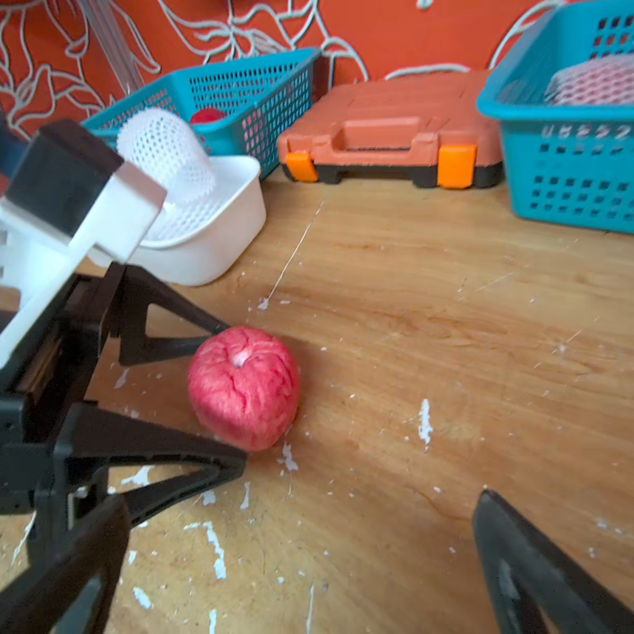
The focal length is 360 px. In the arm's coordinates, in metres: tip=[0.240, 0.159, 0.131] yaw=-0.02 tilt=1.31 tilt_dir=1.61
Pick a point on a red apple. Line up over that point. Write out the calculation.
Red apple: at (245, 373)
Spot straight below the gripper: (357, 610)
Offset right in the image: about -0.050 m
Offset up in the image: about 0.097 m
Image right, in the arm's axes = (cos(yaw), sin(yaw)) = (cos(-0.02), sin(-0.02)) = (1.000, -0.020)
Image up, in the arm's axes = (-sin(yaw), cos(yaw)) = (0.020, 1.000)
Move = offset right * image right + offset up * image up = -0.050 * (1.000, -0.020) + 0.097 * (0.020, 1.000) = (-0.048, 0.098) m
New position = tip + move = (0.240, 0.159) + (-0.048, 0.098) = (0.192, 0.257) m
Distance to move = sqrt((-0.048)^2 + 0.098^2) = 0.109 m
Already lined up (within 0.02 m)? 0.109 >= 0.02, so no
